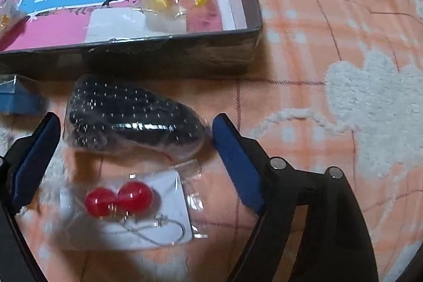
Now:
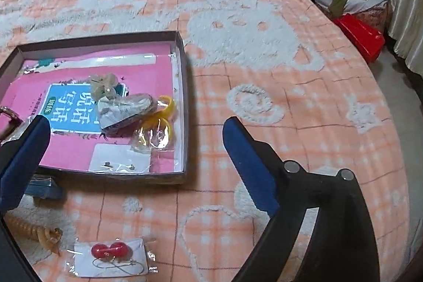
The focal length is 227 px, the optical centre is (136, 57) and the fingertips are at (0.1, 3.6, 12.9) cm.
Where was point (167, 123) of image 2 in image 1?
out of view
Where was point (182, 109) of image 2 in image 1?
out of view
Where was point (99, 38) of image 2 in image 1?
out of view
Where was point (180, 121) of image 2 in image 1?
out of view
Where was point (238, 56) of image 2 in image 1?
out of view
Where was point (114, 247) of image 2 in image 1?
[127, 193]
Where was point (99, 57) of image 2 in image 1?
out of view
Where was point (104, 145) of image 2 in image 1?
[107, 15]
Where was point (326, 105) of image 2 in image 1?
out of view
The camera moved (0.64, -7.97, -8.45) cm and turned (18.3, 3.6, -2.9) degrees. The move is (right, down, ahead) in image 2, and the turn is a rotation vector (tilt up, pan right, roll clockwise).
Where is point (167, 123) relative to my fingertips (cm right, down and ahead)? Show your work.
In image 1: out of view, so can't triangulate
Depth ≈ 24.2 cm
Right of the camera ≈ 3.4 cm
Down from the camera ≈ 7.2 cm
Offset = (right, down, depth) − fingertips = (3.4, 7.2, 24.2) − (0.1, 3.6, 12.9) = (3.3, 3.6, 11.3) cm
Between the fingers? no
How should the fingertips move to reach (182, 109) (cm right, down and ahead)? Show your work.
In image 1: out of view, so can't triangulate
Depth ≈ 25.4 cm
Right of the camera ≈ 5.3 cm
Down from the camera ≈ 6.0 cm
Offset = (right, down, depth) − fingertips = (5.3, 6.0, 25.4) − (0.1, 3.6, 12.9) = (5.2, 2.4, 12.5) cm
Between the fingers? no
